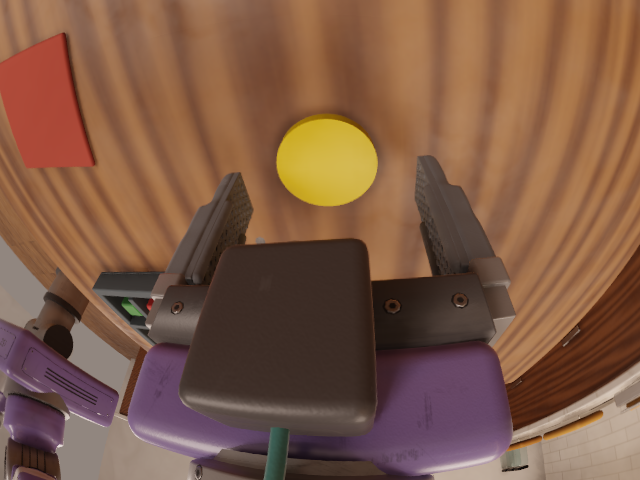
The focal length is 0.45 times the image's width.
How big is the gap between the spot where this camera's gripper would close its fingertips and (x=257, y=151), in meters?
0.053

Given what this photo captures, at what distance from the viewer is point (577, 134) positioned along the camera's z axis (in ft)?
0.443

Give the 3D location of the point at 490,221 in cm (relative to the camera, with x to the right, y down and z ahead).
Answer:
(13.4, -1.5, 19.8)

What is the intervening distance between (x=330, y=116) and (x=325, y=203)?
0.058 meters

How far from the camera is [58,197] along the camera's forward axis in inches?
7.87

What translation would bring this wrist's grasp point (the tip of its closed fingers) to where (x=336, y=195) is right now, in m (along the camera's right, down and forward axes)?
(0.005, 0.003, 0.026)

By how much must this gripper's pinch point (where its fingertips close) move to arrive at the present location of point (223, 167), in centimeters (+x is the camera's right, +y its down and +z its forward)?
(-6.9, -1.7, 2.4)

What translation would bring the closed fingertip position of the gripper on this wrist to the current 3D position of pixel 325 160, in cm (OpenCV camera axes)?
(-0.2, -1.5, 0.8)

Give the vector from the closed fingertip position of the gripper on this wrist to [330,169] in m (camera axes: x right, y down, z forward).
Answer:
(0.001, -0.011, 0.013)

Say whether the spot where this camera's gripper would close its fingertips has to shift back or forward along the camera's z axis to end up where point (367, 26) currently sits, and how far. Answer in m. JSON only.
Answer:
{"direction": "back", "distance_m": 0.040}

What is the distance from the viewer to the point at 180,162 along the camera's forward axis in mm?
177

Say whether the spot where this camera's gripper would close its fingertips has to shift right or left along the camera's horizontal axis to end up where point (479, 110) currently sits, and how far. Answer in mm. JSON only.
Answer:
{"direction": "right", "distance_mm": 89}

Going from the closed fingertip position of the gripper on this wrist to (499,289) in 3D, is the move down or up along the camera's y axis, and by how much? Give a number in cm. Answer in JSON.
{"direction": "down", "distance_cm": 4.7}

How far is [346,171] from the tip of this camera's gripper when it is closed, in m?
0.019

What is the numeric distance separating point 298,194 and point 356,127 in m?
0.058

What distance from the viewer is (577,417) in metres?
0.784

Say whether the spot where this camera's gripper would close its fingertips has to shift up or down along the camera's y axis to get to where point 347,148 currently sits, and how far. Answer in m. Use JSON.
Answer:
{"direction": "up", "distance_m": 0.021}

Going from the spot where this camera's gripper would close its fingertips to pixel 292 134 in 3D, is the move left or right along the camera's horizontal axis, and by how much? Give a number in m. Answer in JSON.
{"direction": "left", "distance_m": 0.020}

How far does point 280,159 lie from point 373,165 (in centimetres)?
5.5

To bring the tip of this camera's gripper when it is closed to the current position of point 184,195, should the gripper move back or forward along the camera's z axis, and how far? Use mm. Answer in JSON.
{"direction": "forward", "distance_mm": 42}
